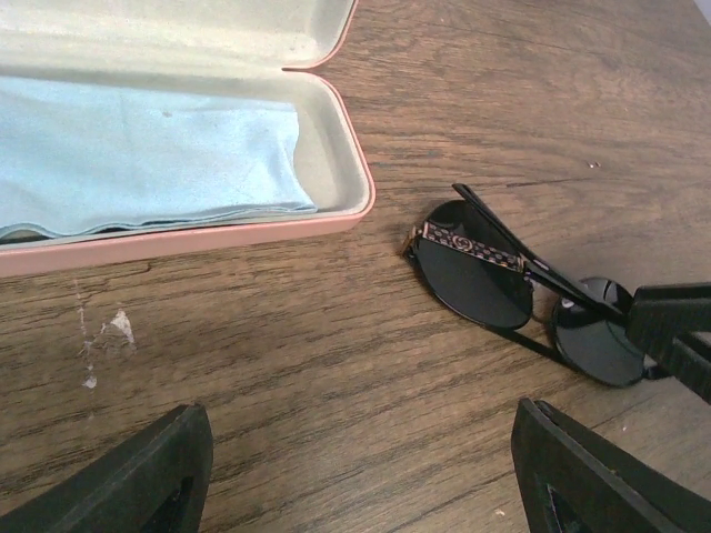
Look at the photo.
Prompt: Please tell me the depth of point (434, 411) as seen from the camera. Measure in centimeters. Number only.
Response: 16.2

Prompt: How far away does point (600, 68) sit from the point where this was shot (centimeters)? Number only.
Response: 33.0

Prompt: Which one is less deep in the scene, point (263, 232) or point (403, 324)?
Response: point (263, 232)

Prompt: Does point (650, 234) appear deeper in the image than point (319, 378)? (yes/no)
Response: yes

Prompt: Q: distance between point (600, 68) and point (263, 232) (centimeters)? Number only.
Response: 31.7

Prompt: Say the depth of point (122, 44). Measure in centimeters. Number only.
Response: 14.6

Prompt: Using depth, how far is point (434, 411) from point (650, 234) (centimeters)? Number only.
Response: 20.2

